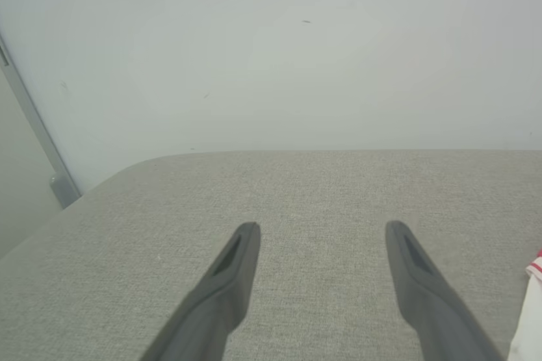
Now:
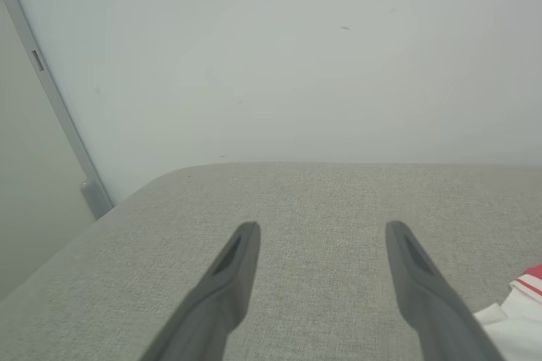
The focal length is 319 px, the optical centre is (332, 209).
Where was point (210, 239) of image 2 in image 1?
[174, 219]
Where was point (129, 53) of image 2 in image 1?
[95, 47]
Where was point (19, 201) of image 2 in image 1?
out of view
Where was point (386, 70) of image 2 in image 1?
[347, 63]
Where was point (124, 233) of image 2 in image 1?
[91, 218]
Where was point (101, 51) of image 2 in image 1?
[67, 45]
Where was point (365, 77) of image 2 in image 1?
[327, 70]
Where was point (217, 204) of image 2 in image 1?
[182, 189]
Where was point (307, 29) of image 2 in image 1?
[270, 24]
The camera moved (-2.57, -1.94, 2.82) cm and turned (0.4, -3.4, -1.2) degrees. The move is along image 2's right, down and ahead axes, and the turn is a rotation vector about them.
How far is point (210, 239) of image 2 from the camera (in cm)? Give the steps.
In image 1: (174, 219)
Lens distortion: small
Corrected for the turn = (174, 219) rotated by (-0.4, 3.4, 1.2) degrees = (197, 218)
Parallax in y = 218 - 239 = -21 px
Pixels from centre = 218 - 209 = 9 px
Depth = (focal length * move down - pixels from centre * move ahead) / parallax = (319 * (-1.94) - 9 * 2.82) / (-21) = (-618.86 - 25.38) / (-21) = -644.24 / (-21) = 30.7 cm
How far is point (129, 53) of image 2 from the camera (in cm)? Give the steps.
In image 1: (95, 47)
Lens distortion: too large to triangulate
Depth by eye ≈ 58.4 cm
